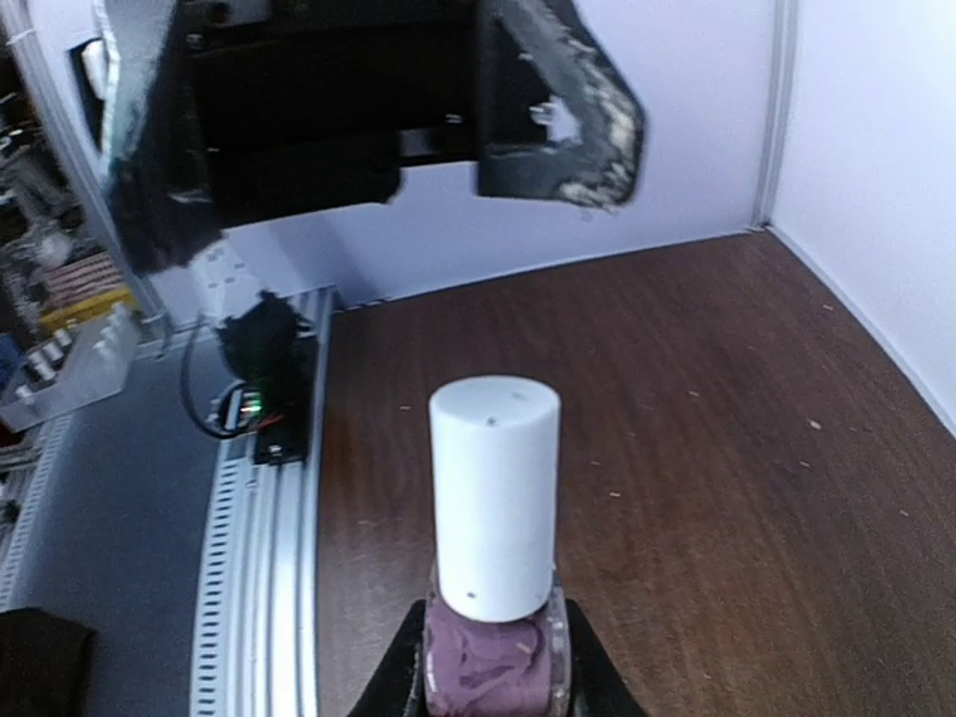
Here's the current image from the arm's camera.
**Across, is the white cap at (496, 424) bigger than 0.03 metres?**
no

